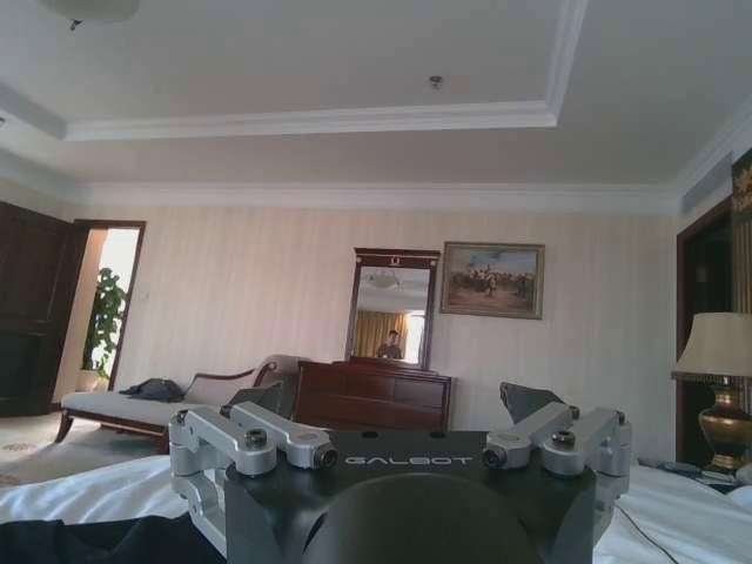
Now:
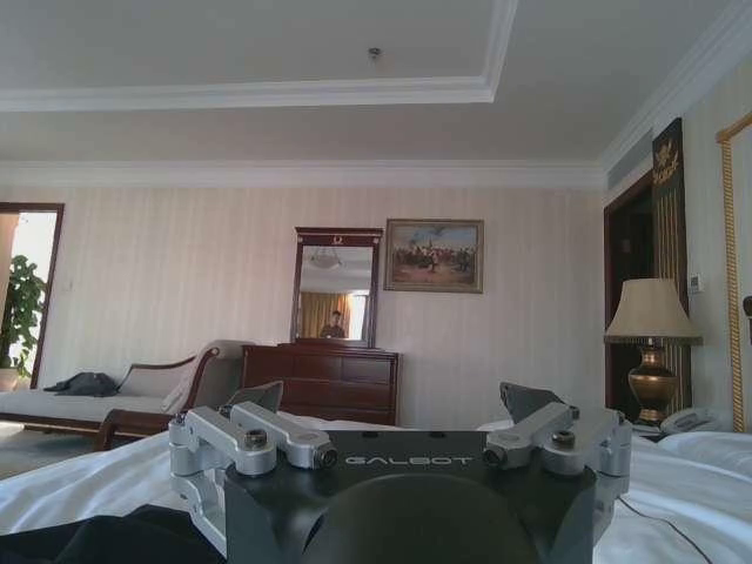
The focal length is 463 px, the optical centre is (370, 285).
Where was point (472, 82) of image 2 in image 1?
[534, 107]
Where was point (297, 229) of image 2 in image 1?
[356, 250]
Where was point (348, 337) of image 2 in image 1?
[403, 358]
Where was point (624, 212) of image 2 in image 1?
[699, 239]
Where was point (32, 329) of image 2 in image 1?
[112, 335]
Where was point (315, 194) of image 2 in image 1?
[375, 216]
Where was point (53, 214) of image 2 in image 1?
[136, 230]
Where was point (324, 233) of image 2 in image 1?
[382, 254]
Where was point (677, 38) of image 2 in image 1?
out of view
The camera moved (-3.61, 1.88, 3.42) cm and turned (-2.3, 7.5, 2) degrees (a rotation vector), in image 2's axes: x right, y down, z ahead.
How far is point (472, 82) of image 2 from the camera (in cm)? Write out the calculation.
Match in image 1: (534, 107)
Lens distortion: small
With the camera's turn undone = (534, 107) rotated by (2.3, -7.5, -2) degrees = (464, 88)
Parallax in x = 464 - 472 = -8 px, too small to triangulate
Estimated depth ~ 282.7 cm
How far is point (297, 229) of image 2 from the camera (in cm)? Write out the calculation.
Match in image 1: (356, 250)
Lens distortion: small
With the camera's turn undone = (356, 250) rotated by (2.3, -7.5, -2) degrees = (293, 232)
Parallax in x = 293 - 297 = -4 px, too small to triangulate
Estimated depth ~ 377.1 cm
